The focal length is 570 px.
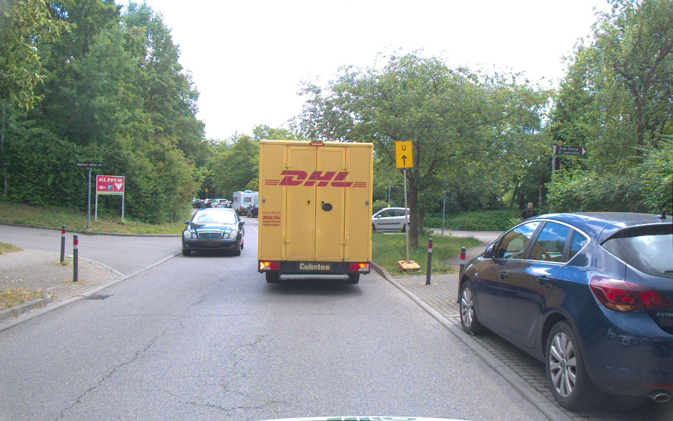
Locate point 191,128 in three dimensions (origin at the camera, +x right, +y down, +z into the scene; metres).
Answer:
(-10.72, -5.31, 40.35)

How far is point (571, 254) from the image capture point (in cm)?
467

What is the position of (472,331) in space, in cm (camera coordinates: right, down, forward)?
(160, 146, 696)

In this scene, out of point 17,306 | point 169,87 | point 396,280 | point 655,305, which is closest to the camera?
point 655,305

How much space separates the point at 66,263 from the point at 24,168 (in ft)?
51.1

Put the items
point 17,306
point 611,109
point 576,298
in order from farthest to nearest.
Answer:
point 611,109, point 17,306, point 576,298

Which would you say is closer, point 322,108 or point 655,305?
point 655,305

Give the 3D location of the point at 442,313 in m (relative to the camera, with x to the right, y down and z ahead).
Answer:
(1.46, 1.47, 8.21)

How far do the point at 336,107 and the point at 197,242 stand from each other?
236 inches

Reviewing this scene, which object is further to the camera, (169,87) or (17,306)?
(169,87)

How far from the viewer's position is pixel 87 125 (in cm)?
2653

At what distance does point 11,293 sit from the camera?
28.0 ft

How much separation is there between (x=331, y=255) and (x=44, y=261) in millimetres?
7527

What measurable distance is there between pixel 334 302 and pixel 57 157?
20.8m

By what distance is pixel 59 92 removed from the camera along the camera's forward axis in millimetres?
26448

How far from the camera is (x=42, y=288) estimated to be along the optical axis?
971cm

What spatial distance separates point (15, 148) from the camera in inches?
963

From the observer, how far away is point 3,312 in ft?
24.3

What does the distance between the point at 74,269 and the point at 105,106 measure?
50.7 feet

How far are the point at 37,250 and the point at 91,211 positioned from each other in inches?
413

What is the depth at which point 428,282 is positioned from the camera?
1136cm

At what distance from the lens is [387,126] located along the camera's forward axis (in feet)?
52.1

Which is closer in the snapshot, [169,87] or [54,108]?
[54,108]
